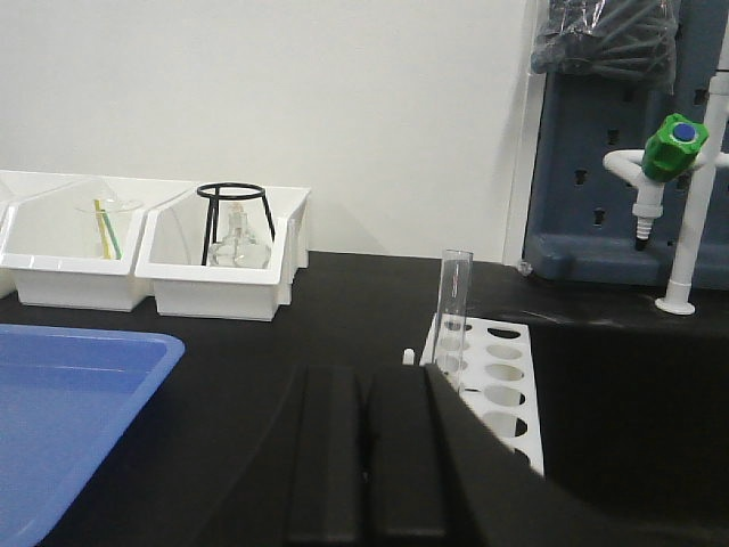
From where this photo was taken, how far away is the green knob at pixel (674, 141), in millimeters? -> 465 millimeters
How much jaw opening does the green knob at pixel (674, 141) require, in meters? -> 0.041 meters
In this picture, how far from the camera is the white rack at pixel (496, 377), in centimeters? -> 35.6 centimeters
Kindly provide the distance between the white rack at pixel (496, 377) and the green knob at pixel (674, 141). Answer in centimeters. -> 26.5 centimeters
